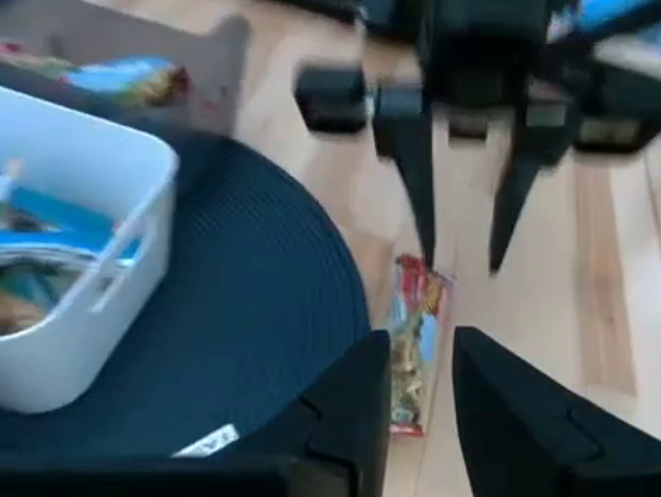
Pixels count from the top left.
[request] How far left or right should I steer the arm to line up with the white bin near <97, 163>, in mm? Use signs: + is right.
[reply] -168
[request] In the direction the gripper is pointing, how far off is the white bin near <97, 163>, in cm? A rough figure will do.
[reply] 21
